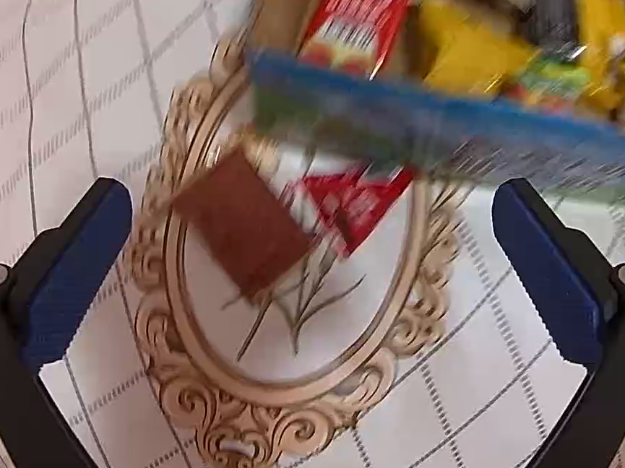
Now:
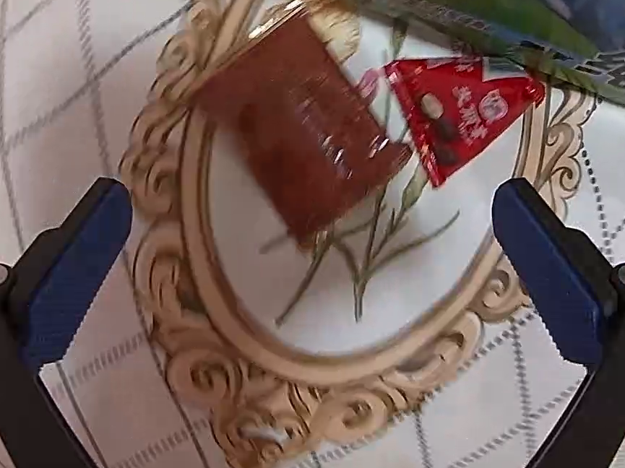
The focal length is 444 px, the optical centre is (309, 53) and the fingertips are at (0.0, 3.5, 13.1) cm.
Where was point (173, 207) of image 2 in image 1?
[160, 280]
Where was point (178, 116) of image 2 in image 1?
[161, 218]
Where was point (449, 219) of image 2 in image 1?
[357, 281]
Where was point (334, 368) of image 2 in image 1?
[283, 393]
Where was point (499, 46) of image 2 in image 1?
[388, 155]
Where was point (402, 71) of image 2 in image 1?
[310, 183]
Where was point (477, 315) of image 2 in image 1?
[389, 352]
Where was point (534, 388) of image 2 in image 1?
[448, 408]
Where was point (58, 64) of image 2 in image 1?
[75, 185]
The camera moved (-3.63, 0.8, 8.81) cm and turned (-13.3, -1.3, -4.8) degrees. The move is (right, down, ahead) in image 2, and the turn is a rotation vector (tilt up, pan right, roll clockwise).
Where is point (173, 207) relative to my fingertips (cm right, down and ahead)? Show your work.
In image 1: (160, 280)
Lens distortion: too large to triangulate
Depth by eye ≈ 17.2 cm
Right of the camera ≈ -5.7 cm
Down from the camera ≈ 6.5 cm
Offset = (right, down, depth) − fingertips = (-5.7, 6.5, 17.2) − (0.0, 3.5, 13.1) = (-5.7, 3.0, 4.1) cm
Between the fingers? no
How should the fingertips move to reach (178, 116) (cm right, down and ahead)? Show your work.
In image 1: (161, 218)
Lens distortion: too large to triangulate
Depth by eye ≈ 18.2 cm
Right of the camera ≈ -5.6 cm
Down from the camera ≈ 2.7 cm
Offset = (right, down, depth) − fingertips = (-5.6, 2.7, 18.2) − (0.0, 3.5, 13.1) = (-5.6, -0.8, 5.1) cm
Between the fingers? no
